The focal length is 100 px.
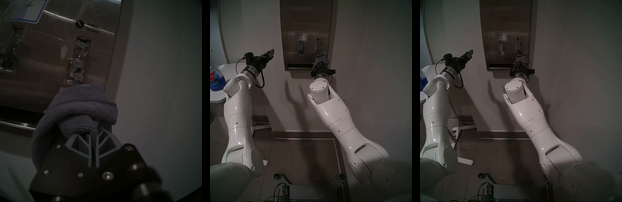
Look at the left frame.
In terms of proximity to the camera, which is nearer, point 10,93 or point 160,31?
point 10,93

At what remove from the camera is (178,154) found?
0.380 meters

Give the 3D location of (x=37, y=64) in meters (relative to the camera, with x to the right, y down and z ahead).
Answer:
(-0.108, -0.062, 0.152)

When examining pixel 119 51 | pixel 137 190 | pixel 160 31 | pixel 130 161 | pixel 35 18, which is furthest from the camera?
pixel 160 31

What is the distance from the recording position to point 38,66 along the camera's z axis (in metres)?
0.153

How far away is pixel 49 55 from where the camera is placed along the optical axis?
0.155m

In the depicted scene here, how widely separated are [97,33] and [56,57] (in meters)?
0.086

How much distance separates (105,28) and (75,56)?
80 millimetres

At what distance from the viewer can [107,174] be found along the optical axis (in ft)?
0.173

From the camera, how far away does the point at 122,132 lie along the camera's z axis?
0.282m

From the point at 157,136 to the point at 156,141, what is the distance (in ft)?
0.064

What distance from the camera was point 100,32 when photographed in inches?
6.73

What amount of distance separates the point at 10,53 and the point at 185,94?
51.1cm

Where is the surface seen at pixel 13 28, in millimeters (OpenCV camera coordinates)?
(-154, -130, 127)

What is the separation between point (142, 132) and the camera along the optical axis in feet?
0.994

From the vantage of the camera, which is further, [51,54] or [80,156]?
[51,54]

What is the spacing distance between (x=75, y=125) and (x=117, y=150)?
4.6 centimetres

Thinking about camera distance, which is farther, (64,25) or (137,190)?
(64,25)

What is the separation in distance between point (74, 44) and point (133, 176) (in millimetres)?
192

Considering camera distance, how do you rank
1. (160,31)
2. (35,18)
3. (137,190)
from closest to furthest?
(137,190) < (35,18) < (160,31)

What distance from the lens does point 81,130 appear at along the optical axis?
0.096 m

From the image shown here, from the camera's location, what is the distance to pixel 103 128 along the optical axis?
11.0 centimetres

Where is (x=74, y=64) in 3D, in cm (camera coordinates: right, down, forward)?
(-4.6, -6.3, 16.9)
